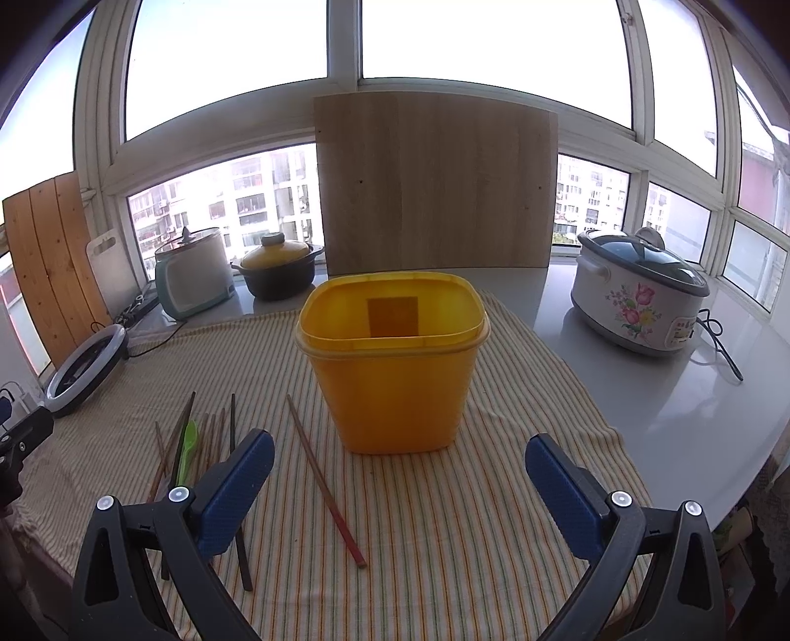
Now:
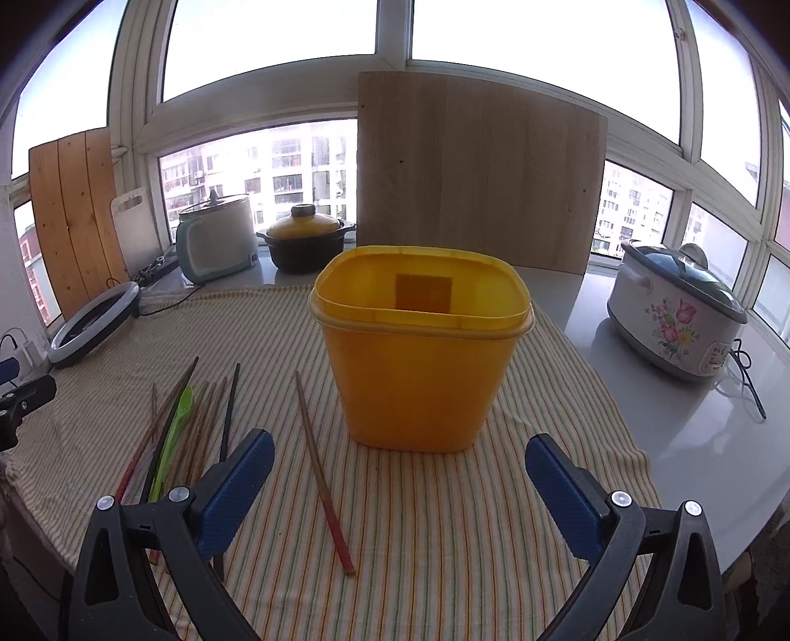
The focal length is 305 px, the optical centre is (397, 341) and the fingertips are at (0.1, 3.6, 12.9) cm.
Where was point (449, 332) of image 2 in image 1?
[417, 351]
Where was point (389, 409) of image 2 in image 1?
[375, 419]
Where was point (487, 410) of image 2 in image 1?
[462, 410]
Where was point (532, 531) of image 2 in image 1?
[516, 510]
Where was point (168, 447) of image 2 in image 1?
[181, 479]
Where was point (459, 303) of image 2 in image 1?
[425, 319]
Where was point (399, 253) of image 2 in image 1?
[367, 281]
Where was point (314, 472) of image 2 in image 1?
[318, 483]
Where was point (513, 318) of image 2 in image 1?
[470, 331]
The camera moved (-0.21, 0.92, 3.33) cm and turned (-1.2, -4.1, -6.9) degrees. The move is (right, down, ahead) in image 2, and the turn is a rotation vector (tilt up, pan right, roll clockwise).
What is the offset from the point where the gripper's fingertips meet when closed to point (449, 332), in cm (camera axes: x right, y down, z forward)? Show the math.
Same point in image 1: (417, 351)
Lens distortion: small
Corrected for the turn = (417, 351) rotated by (1.2, 4.1, 6.9) degrees = (438, 348)
Shift in y = 348 − 332 = 16 px
Pixels from centre = 348 − 341 = 7 px
Depth = (focal length × move down − pixels from centre × move ahead) ÷ shift = (305 × 0.92 − 7 × 3.33) ÷ 16 = (280.6 − 23.31) ÷ 16 = 257.29 ÷ 16 = 16.1 cm
Right of the camera = (x − centre x) × depth ÷ focal length = (449 − 397) × 16.1 ÷ 305 = 2.7 cm
Down from the camera = (y − centre y) × depth ÷ focal length = (332 − 341) × 16.1 ÷ 305 = -0.5 cm
Offset = (right, down, depth) − fingertips = (2.7, -0.5, 16.1) − (0.1, 3.6, 12.9) = (2.6, -4.1, 3.2) cm
If I closed now, would that point be between the fingertips? no
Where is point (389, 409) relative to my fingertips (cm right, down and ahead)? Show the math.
Same point in image 1: (375, 419)
Lens distortion: small
Corrected for the turn = (375, 419) rotated by (1.2, 4.1, 6.9) degrees = (388, 410)
Shift in x = 388 − 389 = -1 px, too small to triangulate
Depth ≈ 21.2 cm
Right of the camera = (x − centre x) × depth ÷ focal length = (389 − 397) × 21.2 ÷ 305 = -0.6 cm
Down from the camera = (y − centre y) × depth ÷ focal length = (409 − 341) × 21.2 ÷ 305 = 4.7 cm
Offset = (right, down, depth) − fingertips = (-0.6, 4.7, 21.2) − (0.1, 3.6, 12.9) = (-0.7, 1.1, 8.3) cm
If I closed now, would that point be between the fingertips? no
